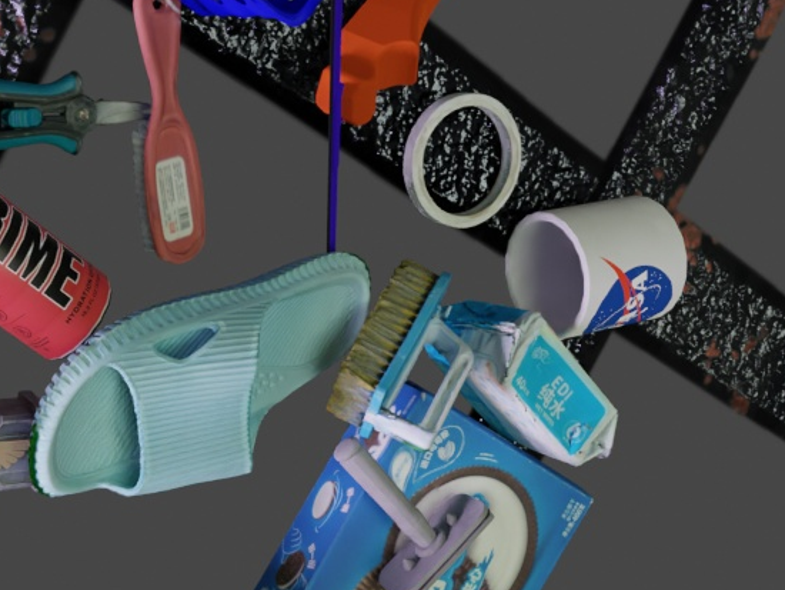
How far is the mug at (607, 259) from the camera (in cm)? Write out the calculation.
Opposite edges: (504, 267), (687, 267)
Actual size across the view: about 13.3 cm
Size in the image = 687 - 504 = 183 px
Focal length: about 1310 px
Depth = focal length * actual size / size in the image = 1310 * 13.3 / 183 = 95.2 cm
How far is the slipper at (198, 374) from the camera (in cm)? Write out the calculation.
Opposite edges: (30, 432), (360, 328)
Actual size across the view: about 21.5 cm
Size in the image = sqrt((360 - 30)^2 + (432 - 328)^2) = 346 px
Depth = focal length * actual size / size in the image = 1310 * 21.5 / 346 = 81.4 cm
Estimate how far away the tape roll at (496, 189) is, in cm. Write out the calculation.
Opposite edges: (462, 92), (462, 229)
Actual size across the view: about 9.5 cm
Size in the image = 229 - 92 = 137 px
Depth = focal length * actual size / size in the image = 1310 * 9.5 / 137 = 90.8 cm
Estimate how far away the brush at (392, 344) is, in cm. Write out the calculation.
Opposite edges: (447, 274), (366, 436)
Actual size across the view: about 12.2 cm
Size in the image = sqrt((447 - 366)^2 + (436 - 274)^2) = 181 px
Depth = focal length * actual size / size in the image = 1310 * 12.2 / 181 = 88.3 cm
